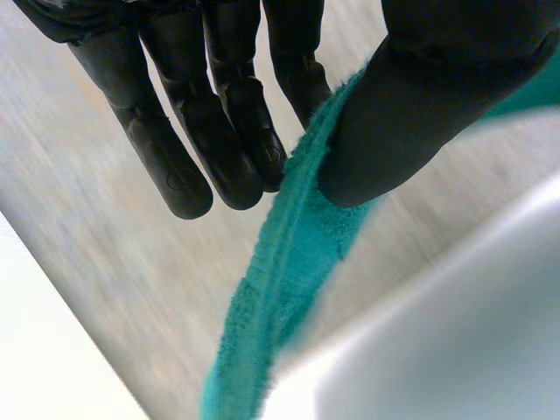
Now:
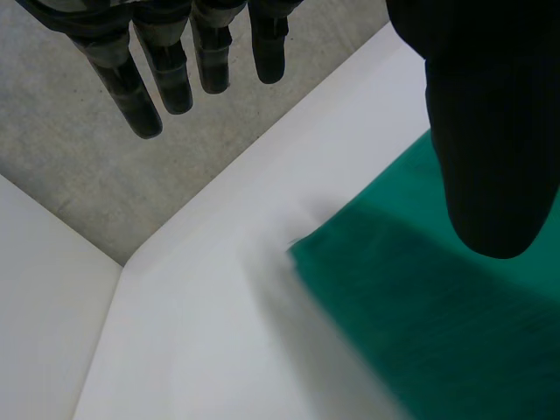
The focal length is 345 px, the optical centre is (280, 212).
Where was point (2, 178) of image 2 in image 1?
[37, 273]
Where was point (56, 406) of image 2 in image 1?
out of view
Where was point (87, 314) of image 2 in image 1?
out of view
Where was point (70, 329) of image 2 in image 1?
out of view
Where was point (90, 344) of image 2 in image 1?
out of view
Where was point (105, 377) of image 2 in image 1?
out of view
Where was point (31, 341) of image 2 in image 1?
out of view
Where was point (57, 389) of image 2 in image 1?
out of view
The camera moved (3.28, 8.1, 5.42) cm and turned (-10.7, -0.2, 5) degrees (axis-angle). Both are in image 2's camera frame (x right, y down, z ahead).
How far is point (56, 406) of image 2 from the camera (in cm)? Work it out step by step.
In image 1: out of view, so can't triangulate
Depth by eye ≈ 33.5 cm
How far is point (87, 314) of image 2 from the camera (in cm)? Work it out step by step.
In image 1: out of view, so can't triangulate
Depth by eye ≈ 45.5 cm
